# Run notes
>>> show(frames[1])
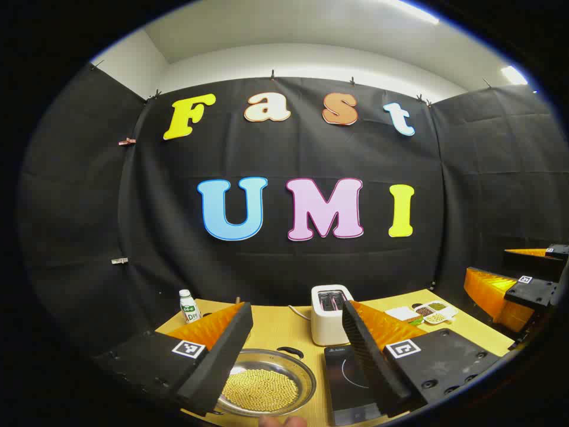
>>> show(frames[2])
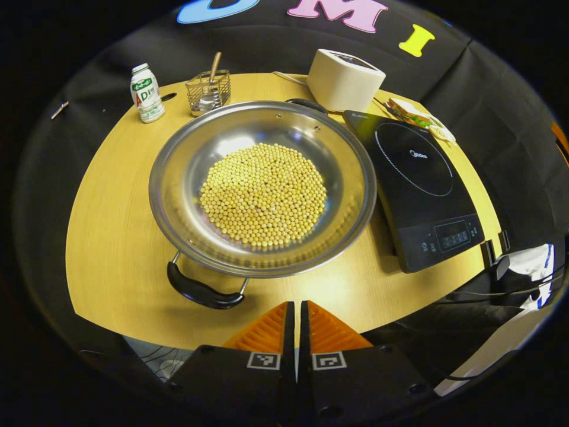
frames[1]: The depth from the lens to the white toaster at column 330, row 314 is 0.429 m.
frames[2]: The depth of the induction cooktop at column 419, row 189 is 0.246 m.
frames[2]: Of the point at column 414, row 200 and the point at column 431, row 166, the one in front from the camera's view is the point at column 414, row 200.
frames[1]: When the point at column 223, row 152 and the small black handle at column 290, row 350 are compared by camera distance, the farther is the point at column 223, row 152.
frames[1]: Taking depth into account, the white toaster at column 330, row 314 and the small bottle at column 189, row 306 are 0.440 m apart.
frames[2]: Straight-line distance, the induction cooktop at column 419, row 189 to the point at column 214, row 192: 0.311 m.
